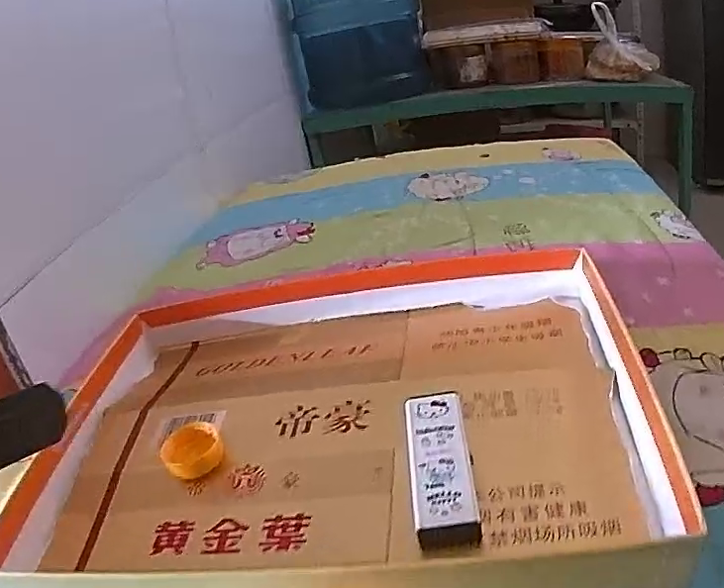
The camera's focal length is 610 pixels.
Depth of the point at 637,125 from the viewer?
around 2146 mm
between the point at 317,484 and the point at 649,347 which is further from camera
the point at 649,347
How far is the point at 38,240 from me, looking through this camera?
around 450 mm
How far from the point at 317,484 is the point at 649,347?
around 197 mm
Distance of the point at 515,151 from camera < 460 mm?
no
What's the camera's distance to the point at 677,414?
around 258 mm
